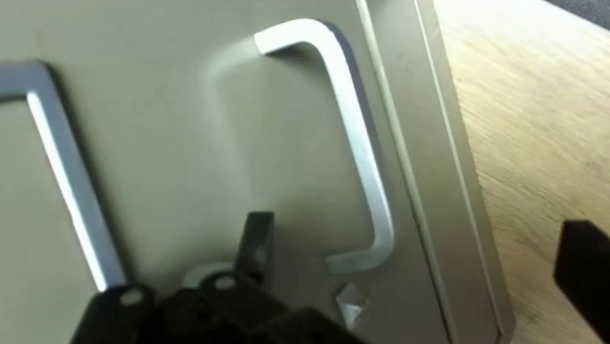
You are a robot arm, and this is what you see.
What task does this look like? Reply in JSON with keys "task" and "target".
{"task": "possibly reaching for a handle to pull it", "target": "silver metal handle"}
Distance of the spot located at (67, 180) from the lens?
around 118 millimetres
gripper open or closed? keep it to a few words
Looks open
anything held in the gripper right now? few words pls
Nothing visibly held
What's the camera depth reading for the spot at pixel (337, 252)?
around 211 millimetres
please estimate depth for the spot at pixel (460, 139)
around 390 millimetres
